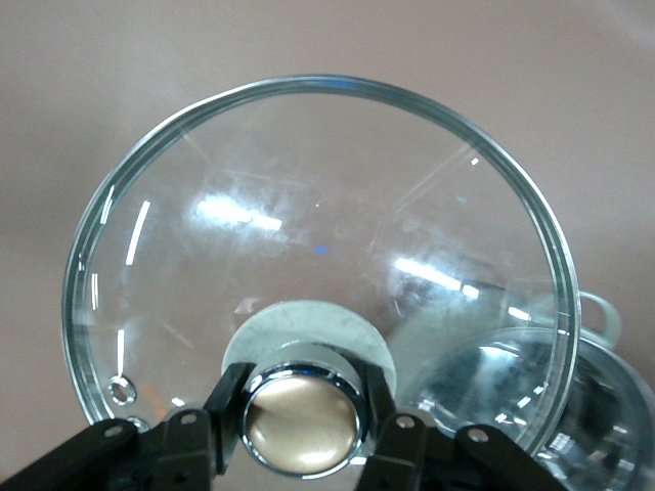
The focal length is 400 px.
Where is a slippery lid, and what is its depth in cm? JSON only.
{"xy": [249, 239], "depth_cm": 21.5}
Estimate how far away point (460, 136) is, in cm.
18.5
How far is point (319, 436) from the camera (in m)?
0.141
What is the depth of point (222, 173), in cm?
20.1
